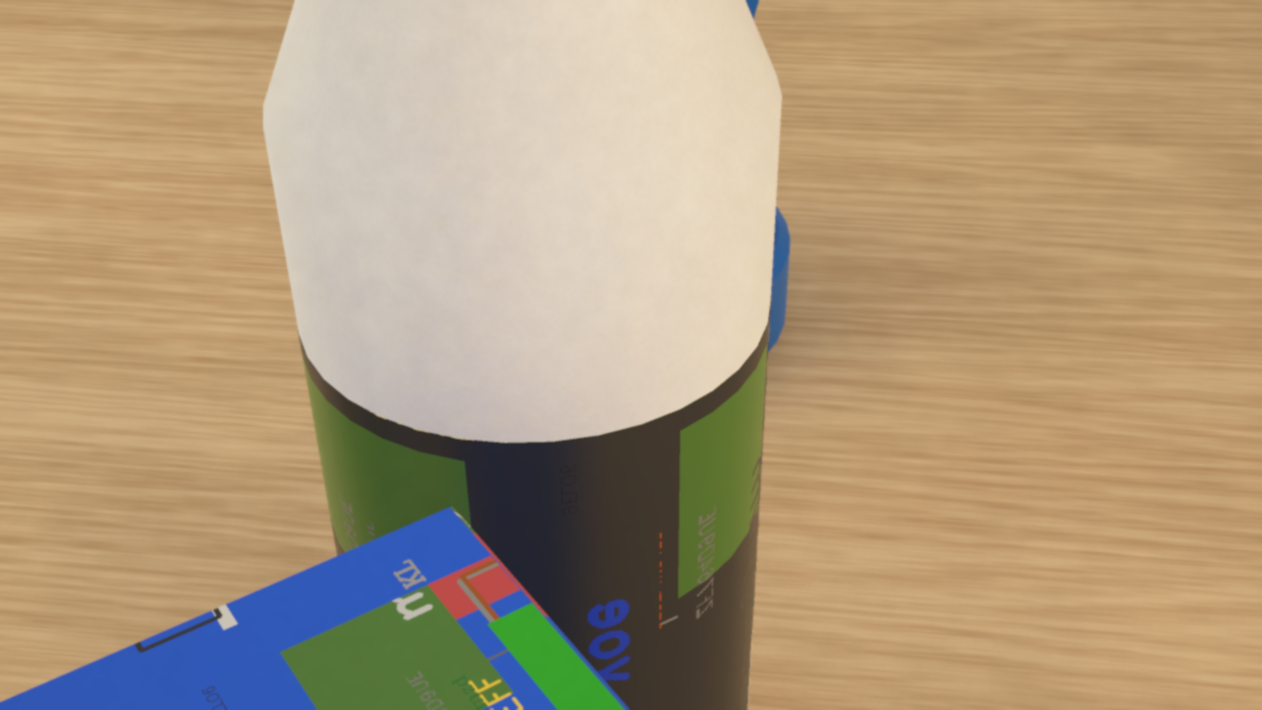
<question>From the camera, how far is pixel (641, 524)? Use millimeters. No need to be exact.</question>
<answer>222 millimeters.</answer>
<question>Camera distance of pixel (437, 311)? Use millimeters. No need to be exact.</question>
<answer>The depth is 196 millimeters.</answer>
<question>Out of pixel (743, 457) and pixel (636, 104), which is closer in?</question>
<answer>Pixel (636, 104) is in front.</answer>
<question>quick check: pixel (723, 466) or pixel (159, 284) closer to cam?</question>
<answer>Pixel (723, 466).</answer>
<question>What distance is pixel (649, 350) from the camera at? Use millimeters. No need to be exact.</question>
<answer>Around 204 millimeters.</answer>
